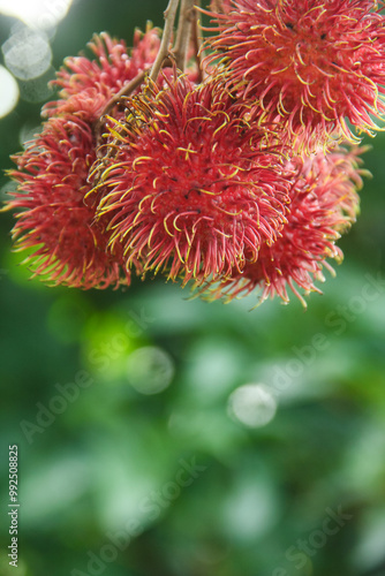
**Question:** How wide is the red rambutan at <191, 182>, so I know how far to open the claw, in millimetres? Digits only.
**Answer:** 56

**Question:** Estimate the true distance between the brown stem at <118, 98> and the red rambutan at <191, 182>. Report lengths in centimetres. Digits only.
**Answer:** 4.1

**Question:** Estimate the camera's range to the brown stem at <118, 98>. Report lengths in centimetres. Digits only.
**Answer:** 28.8

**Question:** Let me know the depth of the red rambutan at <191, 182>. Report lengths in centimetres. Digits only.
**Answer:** 26.6

